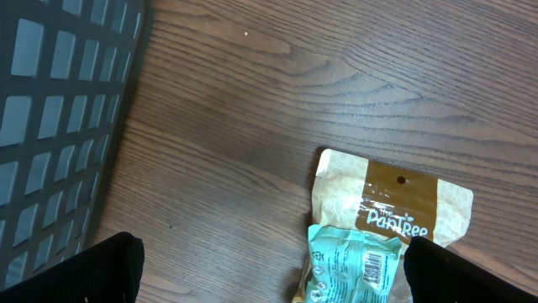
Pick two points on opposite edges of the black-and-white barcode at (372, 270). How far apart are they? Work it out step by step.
Actual size ~ 2.4 cm
Opposite edges: (372, 282), (374, 254)
Size in pixels = sqrt((374 - 372)**2 + (282 - 254)**2) = 28 px
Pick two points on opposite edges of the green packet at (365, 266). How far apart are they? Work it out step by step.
Actual size ~ 7.3 cm
Opposite edges: (311, 263), (397, 268)
Size in pixels = sqrt((397 - 311)**2 + (268 - 263)**2) = 86 px
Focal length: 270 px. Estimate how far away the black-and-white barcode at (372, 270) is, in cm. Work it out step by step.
Distance from the camera = focal length * actual size / size in pixels = 270 * 2.4 / 28 = 23.1 cm
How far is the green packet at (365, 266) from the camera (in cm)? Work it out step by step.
Distance from the camera = focal length * actual size / size in pixels = 270 * 7.3 / 86 = 22.9 cm
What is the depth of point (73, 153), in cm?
20.0
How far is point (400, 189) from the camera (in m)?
0.246
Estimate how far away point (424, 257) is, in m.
0.084
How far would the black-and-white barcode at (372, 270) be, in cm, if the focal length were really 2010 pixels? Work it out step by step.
Distance from the camera = focal length * actual size / size in pixels = 2010 * 2.4 / 28 = 172.3 cm
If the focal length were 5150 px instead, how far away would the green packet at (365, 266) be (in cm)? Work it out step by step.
Distance from the camera = focal length * actual size / size in pixels = 5150 * 7.3 / 86 = 437.2 cm
